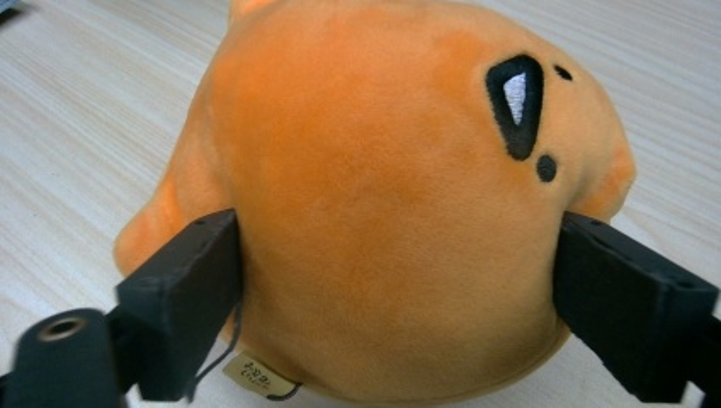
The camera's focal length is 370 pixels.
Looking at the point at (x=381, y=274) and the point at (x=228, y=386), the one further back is the point at (x=228, y=386).
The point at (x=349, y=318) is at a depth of three inches.
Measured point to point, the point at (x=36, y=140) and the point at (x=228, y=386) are six inches apart.
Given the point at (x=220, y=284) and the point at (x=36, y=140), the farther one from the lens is the point at (x=36, y=140).
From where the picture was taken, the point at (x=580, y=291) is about three inches away.
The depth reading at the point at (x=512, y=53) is three inches.
